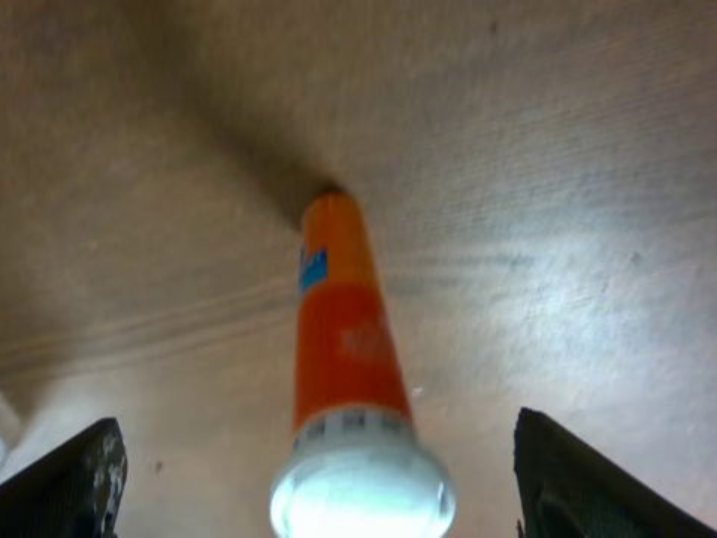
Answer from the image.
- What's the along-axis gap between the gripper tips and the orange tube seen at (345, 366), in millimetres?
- 18 mm
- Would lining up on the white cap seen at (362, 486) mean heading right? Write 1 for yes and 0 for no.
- 1
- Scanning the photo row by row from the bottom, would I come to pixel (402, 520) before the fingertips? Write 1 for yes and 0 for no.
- 1
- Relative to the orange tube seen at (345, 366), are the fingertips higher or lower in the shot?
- lower
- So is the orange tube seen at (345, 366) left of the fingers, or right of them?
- right
